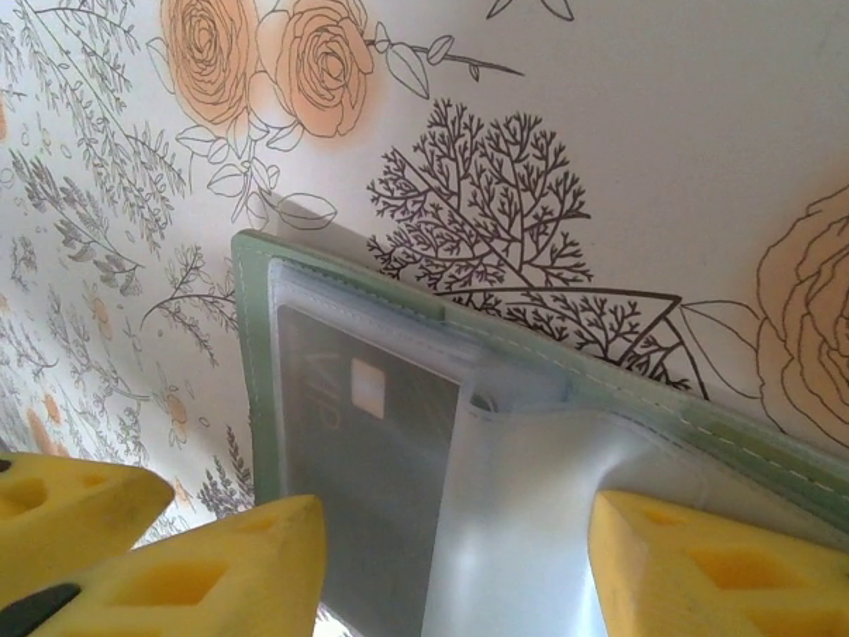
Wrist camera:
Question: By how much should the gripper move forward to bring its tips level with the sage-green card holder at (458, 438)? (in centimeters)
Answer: 1.9 cm

